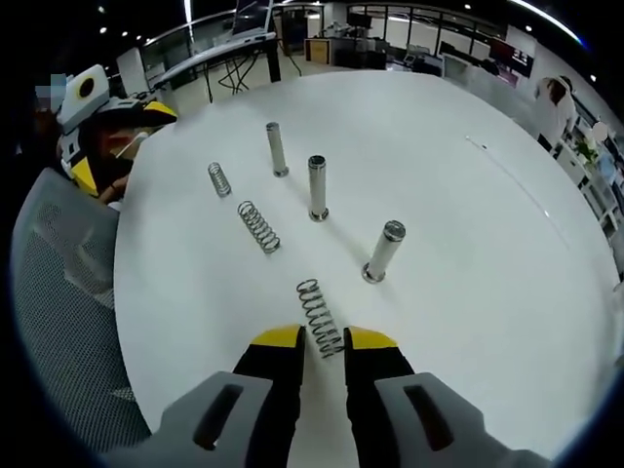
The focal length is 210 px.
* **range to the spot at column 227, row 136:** 268 mm
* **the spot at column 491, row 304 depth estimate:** 125 mm
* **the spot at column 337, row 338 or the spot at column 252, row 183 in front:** The spot at column 337, row 338
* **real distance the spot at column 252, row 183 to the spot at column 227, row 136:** 141 mm
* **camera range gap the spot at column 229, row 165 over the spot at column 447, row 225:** 55 mm
